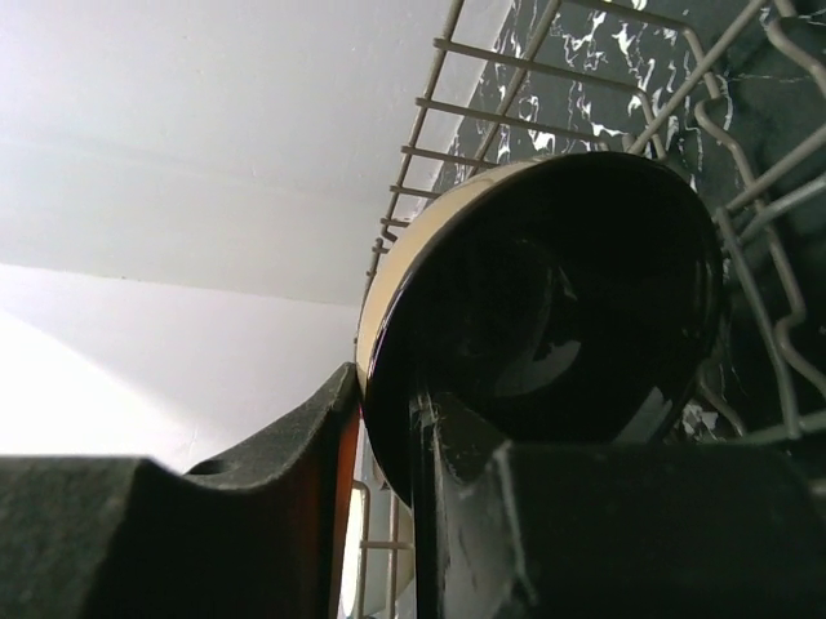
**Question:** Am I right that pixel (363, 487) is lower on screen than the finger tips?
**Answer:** Yes.

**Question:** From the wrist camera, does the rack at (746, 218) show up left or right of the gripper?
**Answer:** Right, as far as I can tell.

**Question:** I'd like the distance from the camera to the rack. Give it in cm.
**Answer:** The depth is 16.1 cm.

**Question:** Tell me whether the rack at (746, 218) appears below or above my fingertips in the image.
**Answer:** The rack at (746, 218) appears above the fingertips in the image.

